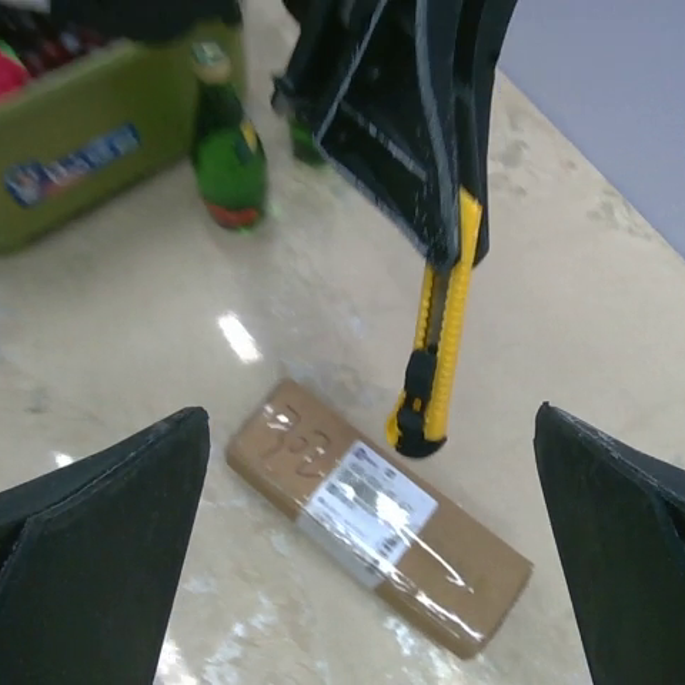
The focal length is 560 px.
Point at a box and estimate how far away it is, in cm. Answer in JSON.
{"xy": [397, 534], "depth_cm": 40.1}
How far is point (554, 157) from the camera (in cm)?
65.3
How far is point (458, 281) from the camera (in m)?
0.23
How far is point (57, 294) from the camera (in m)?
0.52
